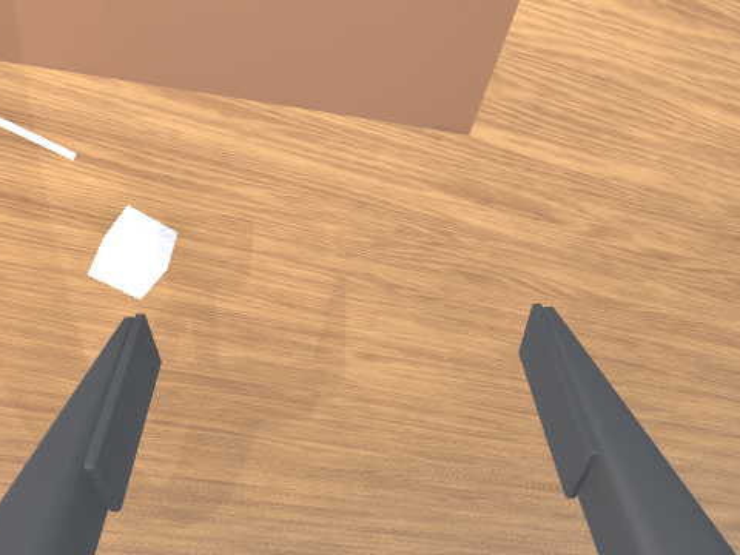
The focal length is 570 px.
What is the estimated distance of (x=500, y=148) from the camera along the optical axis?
0.31 meters

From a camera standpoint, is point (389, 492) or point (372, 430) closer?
point (372, 430)

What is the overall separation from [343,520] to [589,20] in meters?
0.54

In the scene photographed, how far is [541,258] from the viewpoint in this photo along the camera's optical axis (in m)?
0.37

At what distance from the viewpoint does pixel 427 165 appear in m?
0.32

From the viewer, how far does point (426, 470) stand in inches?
21.89

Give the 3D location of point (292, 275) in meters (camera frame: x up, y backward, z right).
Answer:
(0.001, -0.367, -0.050)

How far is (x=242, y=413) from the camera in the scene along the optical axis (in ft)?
1.55

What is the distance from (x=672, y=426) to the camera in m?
0.52

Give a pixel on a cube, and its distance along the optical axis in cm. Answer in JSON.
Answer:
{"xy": [134, 253], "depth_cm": 30.5}

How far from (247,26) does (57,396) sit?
0.34m

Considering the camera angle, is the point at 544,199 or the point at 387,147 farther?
the point at 544,199

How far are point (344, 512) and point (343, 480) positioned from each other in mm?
72

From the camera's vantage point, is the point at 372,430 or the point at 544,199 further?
the point at 372,430

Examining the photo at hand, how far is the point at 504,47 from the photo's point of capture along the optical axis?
0.900ft

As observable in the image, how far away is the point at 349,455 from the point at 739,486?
416mm

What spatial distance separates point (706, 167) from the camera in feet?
1.08

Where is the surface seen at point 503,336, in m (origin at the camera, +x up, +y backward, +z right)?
(-0.043, -0.423, 0.097)
